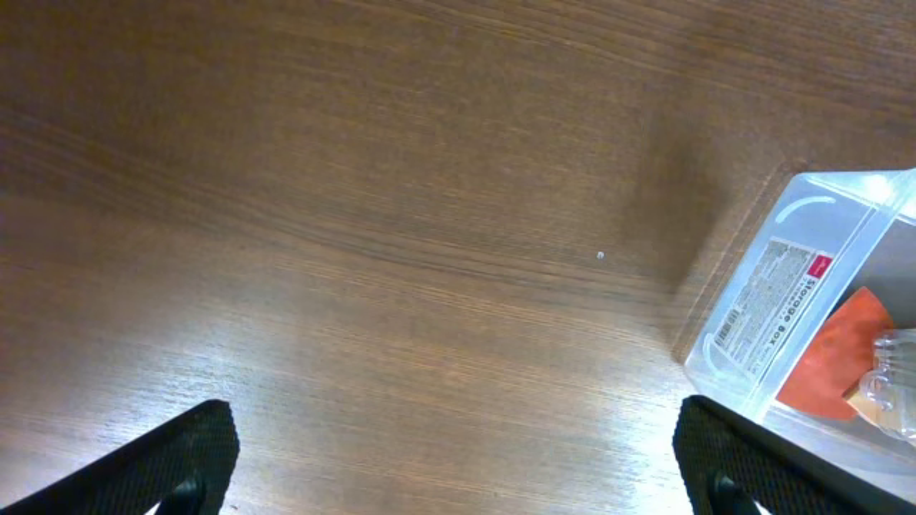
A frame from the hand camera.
- lateral move to align with the container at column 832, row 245: 19.9 centimeters to the right.
- jaw tips to the container forward along the approach axis: 15.3 centimeters.
